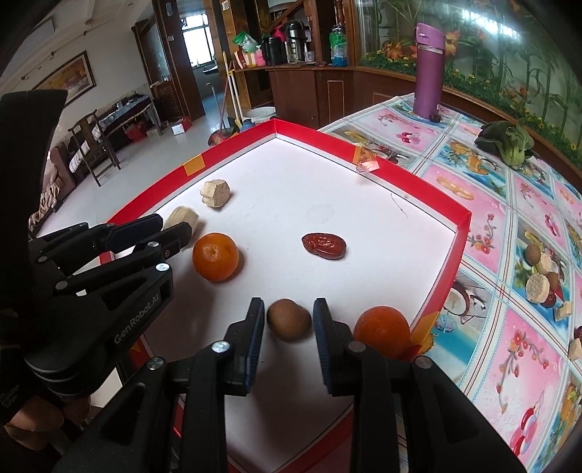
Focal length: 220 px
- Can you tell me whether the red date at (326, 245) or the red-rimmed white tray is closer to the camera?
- The red date.
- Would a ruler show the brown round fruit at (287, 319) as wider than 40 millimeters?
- No.
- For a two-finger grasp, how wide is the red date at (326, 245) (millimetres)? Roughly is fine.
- 17 millimeters.
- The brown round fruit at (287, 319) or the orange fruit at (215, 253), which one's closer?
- The brown round fruit.
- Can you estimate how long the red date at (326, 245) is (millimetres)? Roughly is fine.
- 30 millimeters.
